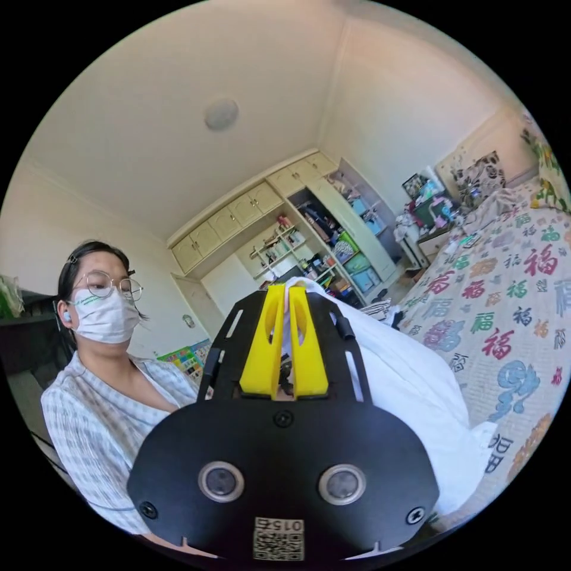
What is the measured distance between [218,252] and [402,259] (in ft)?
9.84

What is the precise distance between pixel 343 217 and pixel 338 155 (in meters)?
1.13

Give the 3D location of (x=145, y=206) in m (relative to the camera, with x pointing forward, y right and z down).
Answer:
(1.481, -1.681, -1.003)

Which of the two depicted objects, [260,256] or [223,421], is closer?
[223,421]

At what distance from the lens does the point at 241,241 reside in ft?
8.75

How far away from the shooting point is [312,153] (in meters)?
2.38

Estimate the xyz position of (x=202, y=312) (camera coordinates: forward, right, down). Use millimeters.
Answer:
(2181, -1133, 325)

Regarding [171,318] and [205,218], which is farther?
[205,218]

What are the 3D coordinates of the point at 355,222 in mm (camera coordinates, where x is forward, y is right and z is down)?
(2380, 1140, -1053)

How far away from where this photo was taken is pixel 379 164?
1.75m

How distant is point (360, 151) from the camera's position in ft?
5.97

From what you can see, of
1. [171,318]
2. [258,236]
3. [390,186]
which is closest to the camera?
[171,318]

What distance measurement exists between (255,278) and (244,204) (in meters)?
1.22

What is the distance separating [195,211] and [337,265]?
2284 millimetres

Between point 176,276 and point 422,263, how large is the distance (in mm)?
3250

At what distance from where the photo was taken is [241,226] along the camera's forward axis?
7.875 ft

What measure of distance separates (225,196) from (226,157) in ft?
2.18

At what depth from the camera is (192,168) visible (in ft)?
4.99

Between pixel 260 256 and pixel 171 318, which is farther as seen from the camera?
pixel 260 256

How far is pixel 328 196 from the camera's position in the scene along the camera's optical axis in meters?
2.39

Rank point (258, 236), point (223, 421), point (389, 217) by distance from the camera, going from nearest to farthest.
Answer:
1. point (223, 421)
2. point (389, 217)
3. point (258, 236)

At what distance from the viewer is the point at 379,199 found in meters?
2.18

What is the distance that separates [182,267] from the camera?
2318 mm
